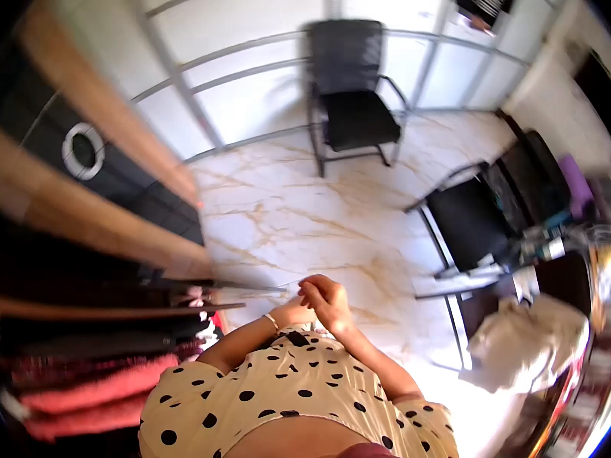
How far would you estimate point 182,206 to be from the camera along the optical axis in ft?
4.302

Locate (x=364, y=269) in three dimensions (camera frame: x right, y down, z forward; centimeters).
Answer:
(37.7, 25.8, 144.9)

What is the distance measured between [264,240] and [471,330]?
134.3 cm

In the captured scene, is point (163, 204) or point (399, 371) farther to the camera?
point (163, 204)

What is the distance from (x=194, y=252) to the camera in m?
1.464

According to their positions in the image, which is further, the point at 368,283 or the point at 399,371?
the point at 368,283

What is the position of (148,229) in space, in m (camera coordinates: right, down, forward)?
(-0.970, 0.003, 1.212)

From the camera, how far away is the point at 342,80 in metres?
1.364

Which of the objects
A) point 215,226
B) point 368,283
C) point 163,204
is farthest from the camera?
point 215,226

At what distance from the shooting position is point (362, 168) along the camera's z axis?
161.5 cm

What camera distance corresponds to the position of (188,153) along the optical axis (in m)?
1.621

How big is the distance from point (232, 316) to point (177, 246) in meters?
0.587

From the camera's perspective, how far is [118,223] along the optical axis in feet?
3.429

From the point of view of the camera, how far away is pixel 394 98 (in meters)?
1.149

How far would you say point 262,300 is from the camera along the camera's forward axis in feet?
4.824

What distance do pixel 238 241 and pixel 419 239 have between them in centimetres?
123.1

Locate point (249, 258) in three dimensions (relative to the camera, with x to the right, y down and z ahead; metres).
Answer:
(-0.377, 0.200, 1.548)

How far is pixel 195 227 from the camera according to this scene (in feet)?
4.705

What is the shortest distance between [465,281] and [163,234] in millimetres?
1956

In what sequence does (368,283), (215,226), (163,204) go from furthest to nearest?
(215,226)
(368,283)
(163,204)

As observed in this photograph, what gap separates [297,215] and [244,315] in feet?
2.502

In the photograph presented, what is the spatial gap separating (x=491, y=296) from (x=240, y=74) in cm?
187.5
